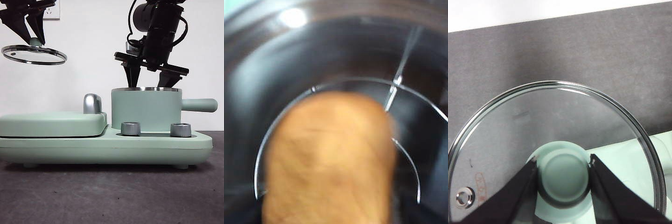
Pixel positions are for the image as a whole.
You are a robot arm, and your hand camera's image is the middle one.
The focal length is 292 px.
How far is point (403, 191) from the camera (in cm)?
13.5
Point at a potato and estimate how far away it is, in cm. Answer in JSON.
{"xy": [325, 192], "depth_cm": 9.2}
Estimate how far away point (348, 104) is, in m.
0.099
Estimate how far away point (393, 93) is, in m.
0.103
